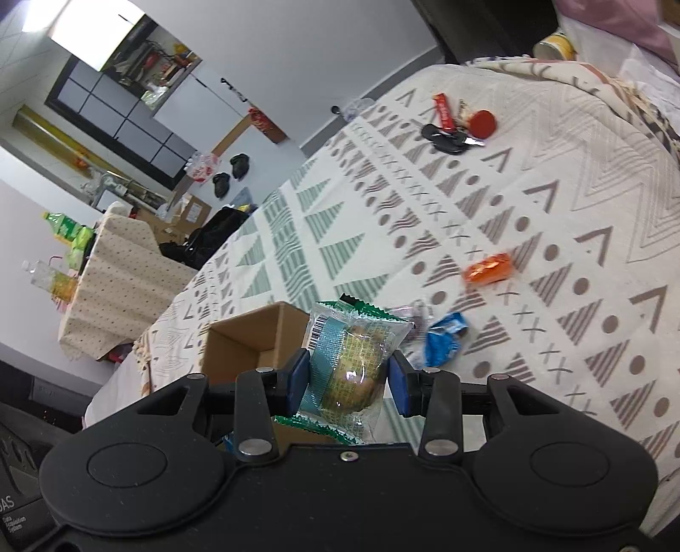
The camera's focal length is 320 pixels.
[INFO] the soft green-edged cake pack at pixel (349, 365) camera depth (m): 0.13
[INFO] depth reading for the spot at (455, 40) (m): 0.45
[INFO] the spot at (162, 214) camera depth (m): 2.77
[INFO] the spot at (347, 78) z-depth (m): 1.32
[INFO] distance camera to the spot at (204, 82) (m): 1.95
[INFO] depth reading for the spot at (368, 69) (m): 1.30
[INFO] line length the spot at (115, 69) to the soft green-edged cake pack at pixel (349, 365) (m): 3.30
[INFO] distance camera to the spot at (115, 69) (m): 1.78
